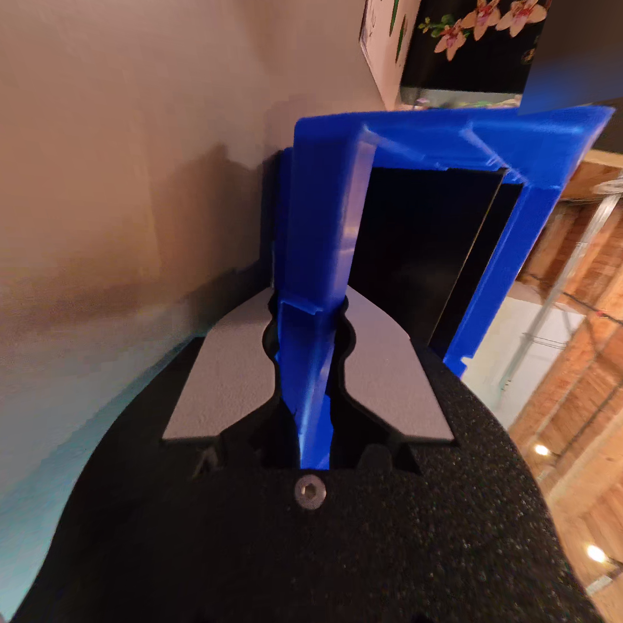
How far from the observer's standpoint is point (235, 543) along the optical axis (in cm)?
4.3

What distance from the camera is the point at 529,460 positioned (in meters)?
3.970

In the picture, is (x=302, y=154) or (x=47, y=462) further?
(x=302, y=154)

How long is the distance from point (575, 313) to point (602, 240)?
1.201 meters

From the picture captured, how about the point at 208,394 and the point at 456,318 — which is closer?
the point at 208,394

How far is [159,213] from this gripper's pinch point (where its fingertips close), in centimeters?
8.5

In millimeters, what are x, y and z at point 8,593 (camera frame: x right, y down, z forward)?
(-73, 68, 62)

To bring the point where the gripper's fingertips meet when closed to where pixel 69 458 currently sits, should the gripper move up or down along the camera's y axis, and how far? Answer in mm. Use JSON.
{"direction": "down", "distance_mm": 48}

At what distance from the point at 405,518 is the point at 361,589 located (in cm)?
1.3

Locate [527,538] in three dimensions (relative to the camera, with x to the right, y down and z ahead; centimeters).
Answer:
(3.9, 4.1, 4.7)

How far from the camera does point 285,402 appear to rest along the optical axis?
0.427 feet

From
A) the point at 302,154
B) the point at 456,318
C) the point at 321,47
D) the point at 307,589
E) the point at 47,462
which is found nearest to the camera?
the point at 307,589

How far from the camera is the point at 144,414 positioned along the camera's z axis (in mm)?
67

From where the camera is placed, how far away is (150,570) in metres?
0.040

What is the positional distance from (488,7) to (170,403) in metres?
0.426

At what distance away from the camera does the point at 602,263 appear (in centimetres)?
375.6

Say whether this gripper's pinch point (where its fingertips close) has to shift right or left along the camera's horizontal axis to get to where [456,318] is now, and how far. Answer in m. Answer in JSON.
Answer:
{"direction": "right", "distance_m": 0.141}

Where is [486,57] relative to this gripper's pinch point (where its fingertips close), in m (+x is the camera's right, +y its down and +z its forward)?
(0.180, -0.249, 0.124)

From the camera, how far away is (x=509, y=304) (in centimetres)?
411.7

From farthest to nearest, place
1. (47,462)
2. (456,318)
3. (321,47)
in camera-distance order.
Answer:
(456,318), (321,47), (47,462)

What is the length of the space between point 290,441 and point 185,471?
6.2 cm

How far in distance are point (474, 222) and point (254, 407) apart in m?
0.125

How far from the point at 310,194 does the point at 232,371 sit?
2.60 inches

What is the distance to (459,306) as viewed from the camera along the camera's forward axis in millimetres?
245

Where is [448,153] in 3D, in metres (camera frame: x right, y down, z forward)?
(0.052, -0.059, 0.098)

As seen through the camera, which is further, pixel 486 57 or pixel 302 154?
pixel 486 57

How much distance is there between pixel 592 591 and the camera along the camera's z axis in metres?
2.570
